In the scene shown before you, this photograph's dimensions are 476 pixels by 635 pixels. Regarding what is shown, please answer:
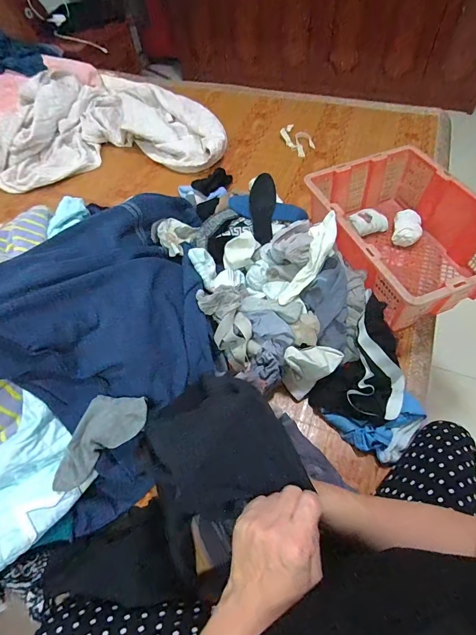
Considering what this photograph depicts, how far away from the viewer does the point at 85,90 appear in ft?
4.183

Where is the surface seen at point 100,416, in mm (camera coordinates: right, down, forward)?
(-228, 166, 570)

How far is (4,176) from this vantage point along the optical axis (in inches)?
45.54

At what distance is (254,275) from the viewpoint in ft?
2.748

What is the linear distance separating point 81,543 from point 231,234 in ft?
2.376

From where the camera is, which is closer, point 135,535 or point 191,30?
point 135,535

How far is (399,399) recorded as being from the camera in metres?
0.653

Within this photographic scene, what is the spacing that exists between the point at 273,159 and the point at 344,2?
117.8 centimetres

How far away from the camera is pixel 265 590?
27.4 centimetres

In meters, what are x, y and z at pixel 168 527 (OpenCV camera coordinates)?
(-0.118, 0.361, 0.577)

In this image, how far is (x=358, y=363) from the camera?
0.690 meters

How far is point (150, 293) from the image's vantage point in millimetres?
707

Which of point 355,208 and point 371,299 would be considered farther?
point 355,208

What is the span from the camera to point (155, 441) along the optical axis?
621 mm

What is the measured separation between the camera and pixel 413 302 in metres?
0.652

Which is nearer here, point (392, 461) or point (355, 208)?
point (392, 461)

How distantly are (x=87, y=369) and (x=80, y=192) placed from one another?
0.812m

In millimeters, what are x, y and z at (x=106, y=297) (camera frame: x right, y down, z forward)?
(-247, -37, 644)

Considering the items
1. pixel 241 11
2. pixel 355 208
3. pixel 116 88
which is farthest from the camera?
pixel 241 11

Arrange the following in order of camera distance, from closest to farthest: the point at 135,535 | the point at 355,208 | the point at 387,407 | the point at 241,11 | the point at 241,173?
the point at 135,535 → the point at 387,407 → the point at 355,208 → the point at 241,173 → the point at 241,11

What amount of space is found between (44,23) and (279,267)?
1839 millimetres

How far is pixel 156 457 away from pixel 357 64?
7.262 ft

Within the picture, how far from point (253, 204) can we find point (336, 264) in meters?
0.353
